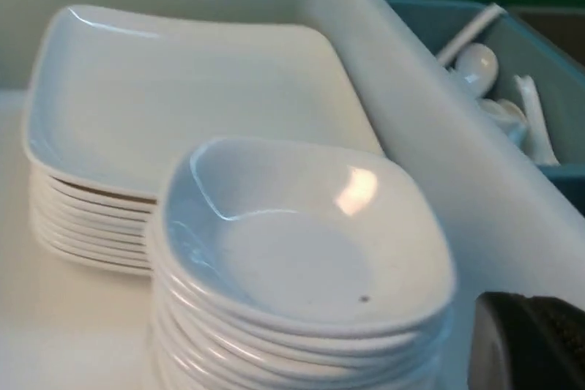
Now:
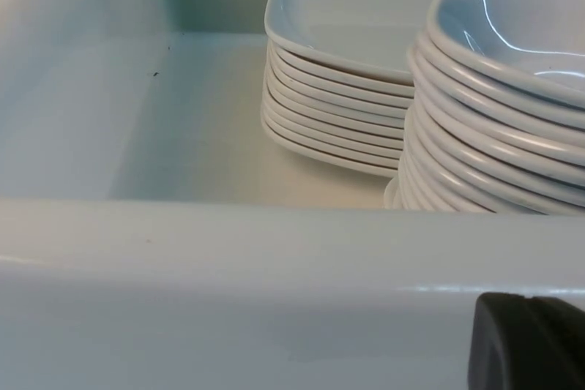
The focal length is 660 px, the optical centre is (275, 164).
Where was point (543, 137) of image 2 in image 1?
[246, 346]
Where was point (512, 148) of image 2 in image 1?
[224, 352]
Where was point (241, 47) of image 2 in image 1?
[8, 109]
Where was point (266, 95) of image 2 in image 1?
[35, 209]
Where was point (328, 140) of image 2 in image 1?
[96, 249]
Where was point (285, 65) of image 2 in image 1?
[52, 189]
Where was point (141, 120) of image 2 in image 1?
out of view
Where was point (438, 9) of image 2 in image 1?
[170, 201]
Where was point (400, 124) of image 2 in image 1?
hidden
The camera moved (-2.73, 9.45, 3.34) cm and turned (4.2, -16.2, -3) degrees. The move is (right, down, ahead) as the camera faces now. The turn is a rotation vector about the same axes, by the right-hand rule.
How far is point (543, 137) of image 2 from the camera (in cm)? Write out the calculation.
Match in image 1: (246, 346)
Lens distortion: small
With the camera's turn undone = (246, 346) rotated by (-4.2, 16.2, 3) degrees = (426, 408)
Parallax in y = 408 − 137 = 271 px
Pixels from centre = 408 − 164 = 244 px
Depth = (focal length × move down − pixels from centre × move ahead) ÷ parallax = (660 × 9.45 − 244 × 3.34) ÷ 271 = (6237 − 814.96) ÷ 271 = 5422.04 ÷ 271 = 20.0 cm
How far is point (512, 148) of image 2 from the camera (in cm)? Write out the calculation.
Match in image 1: (224, 352)
Lens distortion: small
With the camera's turn undone = (224, 352) rotated by (-4.2, 16.2, 3) degrees = (402, 411)
Parallax in y = 411 − 148 = 263 px
Pixels from centre = 411 − 164 = 247 px
Depth = (focal length × move down − pixels from centre × move ahead) ÷ parallax = (660 × 9.45 − 247 × 3.34) ÷ 263 = (6237 − 824.98) ÷ 263 = 5412.02 ÷ 263 = 20.6 cm
